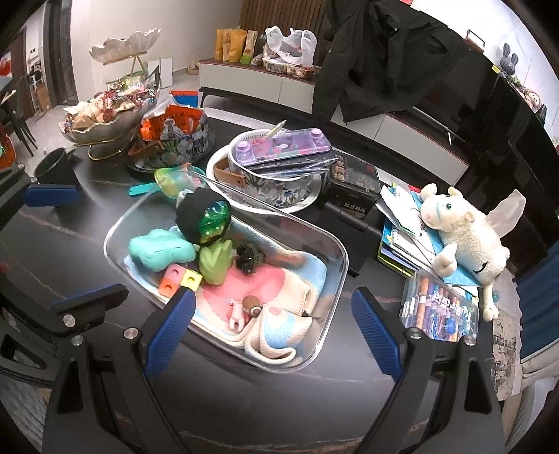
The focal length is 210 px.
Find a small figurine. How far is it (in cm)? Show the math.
Pixel: (251, 257)
Edges: (237, 247), (257, 266)
Size in pixels = √((257 - 237)² + (266 - 247)²) = 28 px
True size ≈ 3.5 cm
Distance = focal length × true size / size in pixels = 210 × 3.5 / 28 = 26.2 cm
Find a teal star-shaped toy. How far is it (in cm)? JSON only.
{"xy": [161, 248], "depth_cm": 20.3}
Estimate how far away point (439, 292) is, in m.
0.239
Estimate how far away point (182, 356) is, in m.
0.200
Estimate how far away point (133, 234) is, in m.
0.235
